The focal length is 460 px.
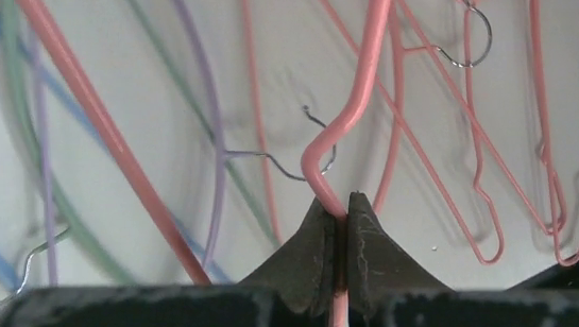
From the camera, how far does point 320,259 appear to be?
91 millimetres

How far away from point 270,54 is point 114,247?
18.5 centimetres

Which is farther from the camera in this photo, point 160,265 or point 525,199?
point 525,199

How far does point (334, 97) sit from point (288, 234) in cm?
11.6

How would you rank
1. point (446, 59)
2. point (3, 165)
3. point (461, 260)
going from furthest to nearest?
1. point (461, 260)
2. point (446, 59)
3. point (3, 165)

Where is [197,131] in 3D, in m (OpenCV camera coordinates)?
(-0.068, -0.025, 0.354)

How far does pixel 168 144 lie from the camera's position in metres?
0.352

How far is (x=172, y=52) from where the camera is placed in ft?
1.128

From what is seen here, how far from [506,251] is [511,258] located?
10mm

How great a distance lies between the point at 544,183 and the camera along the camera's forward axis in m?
0.402

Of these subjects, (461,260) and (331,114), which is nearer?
(331,114)

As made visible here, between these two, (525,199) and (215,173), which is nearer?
(215,173)

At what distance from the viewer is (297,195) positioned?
37.1 centimetres

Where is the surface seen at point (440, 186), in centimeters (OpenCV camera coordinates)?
(13.2, 2.0, 38.6)

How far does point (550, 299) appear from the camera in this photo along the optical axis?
3.2 cm

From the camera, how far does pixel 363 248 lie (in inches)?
3.69

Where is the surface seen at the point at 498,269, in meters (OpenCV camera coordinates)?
(0.195, 0.099, 0.406)

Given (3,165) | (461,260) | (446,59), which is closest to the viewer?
(3,165)

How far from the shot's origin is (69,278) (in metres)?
0.355

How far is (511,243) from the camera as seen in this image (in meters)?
0.405

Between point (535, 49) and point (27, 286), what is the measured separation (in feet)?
1.473

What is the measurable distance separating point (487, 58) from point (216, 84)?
230 mm

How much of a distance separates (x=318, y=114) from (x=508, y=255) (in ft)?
0.734
